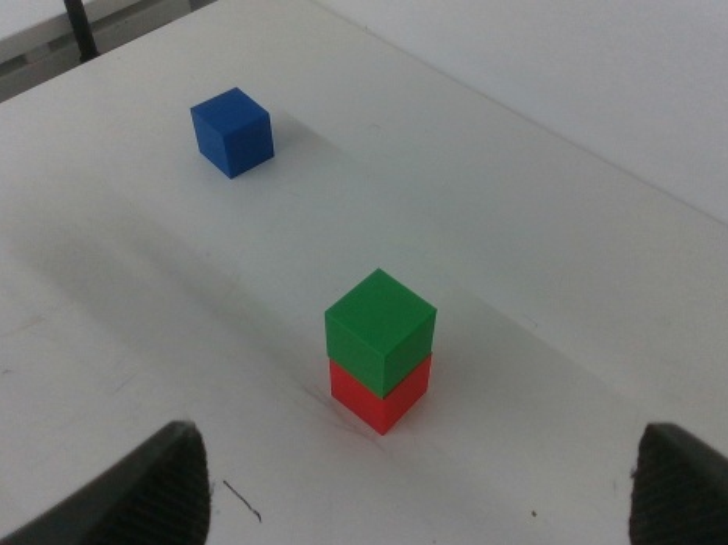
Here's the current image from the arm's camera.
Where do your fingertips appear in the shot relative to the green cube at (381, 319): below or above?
below
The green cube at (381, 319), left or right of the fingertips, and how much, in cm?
left by 1.1 cm
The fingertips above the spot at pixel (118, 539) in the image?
yes
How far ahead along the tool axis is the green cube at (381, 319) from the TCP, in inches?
approx. 11.8 in
